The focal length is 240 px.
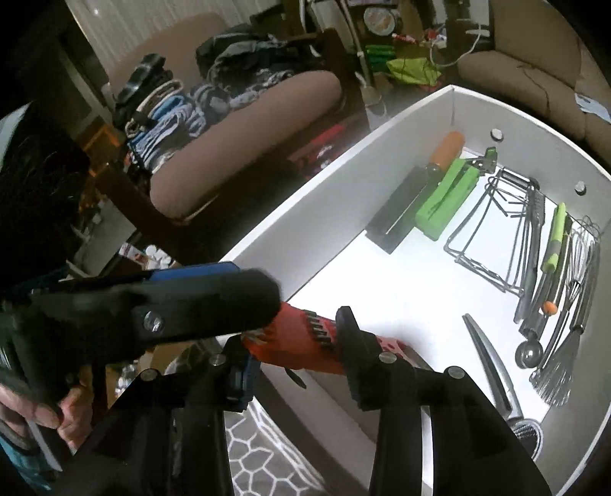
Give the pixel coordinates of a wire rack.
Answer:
(493,229)

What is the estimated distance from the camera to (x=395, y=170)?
0.759 feet

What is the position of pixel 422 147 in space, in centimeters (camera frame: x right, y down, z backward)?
(15.2, -13.1, -24.3)

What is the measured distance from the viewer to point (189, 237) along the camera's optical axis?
26.26 inches

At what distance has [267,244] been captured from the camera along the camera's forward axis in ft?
0.57

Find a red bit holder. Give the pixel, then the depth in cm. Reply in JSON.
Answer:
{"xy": [306, 342], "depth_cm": 10.0}

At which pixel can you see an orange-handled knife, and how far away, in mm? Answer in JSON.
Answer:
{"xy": [443, 153], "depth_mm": 251}

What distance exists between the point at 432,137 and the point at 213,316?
0.32 meters

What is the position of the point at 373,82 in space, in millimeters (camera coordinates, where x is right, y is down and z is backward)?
(394, -920, -975)

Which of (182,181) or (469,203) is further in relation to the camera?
(182,181)

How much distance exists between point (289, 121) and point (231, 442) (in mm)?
749

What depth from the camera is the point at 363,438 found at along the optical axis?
135 millimetres

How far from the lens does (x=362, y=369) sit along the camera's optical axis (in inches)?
2.98

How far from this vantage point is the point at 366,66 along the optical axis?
34.45 inches

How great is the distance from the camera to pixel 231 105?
612mm

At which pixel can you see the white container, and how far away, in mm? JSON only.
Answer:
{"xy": [325, 198], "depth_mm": 186}

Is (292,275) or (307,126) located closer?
(292,275)

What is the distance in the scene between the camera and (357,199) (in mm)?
216

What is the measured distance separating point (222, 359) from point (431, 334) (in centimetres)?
18.2

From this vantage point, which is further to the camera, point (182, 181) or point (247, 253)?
point (182, 181)

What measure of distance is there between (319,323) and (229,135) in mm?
629
